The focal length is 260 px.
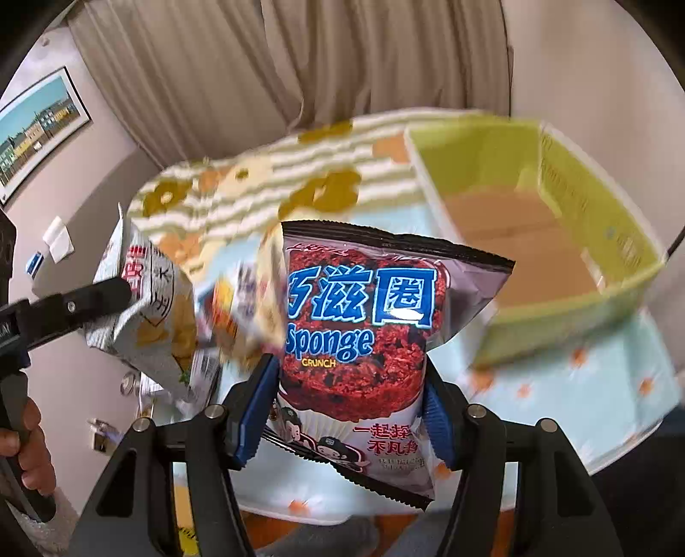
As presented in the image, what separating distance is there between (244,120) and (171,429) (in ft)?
5.368

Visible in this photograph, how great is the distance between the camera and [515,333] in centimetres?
15.7

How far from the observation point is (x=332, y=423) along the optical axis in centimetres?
8.8

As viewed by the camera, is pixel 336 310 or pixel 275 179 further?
pixel 275 179

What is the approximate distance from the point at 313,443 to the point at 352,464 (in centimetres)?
1.8

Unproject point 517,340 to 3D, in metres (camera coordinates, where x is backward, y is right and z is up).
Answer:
(-0.167, 0.132, -0.038)

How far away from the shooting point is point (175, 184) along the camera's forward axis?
111.5cm

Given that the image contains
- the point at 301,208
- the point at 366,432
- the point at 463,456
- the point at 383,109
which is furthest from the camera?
the point at 383,109

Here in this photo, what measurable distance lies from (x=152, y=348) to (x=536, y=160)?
0.574 meters

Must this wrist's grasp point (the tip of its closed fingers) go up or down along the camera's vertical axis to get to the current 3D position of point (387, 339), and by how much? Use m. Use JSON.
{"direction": "up", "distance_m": 0.019}

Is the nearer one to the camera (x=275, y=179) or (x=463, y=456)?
(x=463, y=456)

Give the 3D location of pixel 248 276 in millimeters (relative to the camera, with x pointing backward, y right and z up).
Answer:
(-257, -98, 14)

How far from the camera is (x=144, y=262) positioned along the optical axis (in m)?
0.156

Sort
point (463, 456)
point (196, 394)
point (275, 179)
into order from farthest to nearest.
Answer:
point (275, 179), point (196, 394), point (463, 456)

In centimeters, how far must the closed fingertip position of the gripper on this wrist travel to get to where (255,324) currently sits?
13.8

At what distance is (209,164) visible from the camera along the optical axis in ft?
4.218

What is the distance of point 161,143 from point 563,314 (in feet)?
6.410

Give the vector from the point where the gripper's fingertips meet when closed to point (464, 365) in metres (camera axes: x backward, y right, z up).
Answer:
(-0.124, 0.128, -0.044)

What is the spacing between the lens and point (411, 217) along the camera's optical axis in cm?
41.3

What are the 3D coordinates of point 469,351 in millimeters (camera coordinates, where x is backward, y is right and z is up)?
(-230, 122, -59)

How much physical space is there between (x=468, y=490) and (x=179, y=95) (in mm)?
1834

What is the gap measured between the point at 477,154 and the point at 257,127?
137.9 cm

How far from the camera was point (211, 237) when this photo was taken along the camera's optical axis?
85.0 centimetres

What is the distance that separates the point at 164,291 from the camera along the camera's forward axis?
6.55 inches

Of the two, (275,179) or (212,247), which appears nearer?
(212,247)

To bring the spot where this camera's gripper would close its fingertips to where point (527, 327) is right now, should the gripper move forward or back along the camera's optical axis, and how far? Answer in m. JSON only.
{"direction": "forward", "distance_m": 0.020}

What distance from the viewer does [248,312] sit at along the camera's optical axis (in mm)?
239
